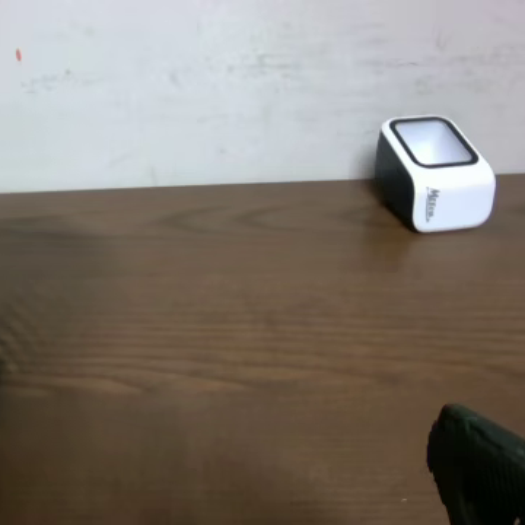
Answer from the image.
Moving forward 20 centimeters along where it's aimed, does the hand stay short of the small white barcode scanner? yes
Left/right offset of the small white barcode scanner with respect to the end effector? 22.5 centimeters to the right, approximately.
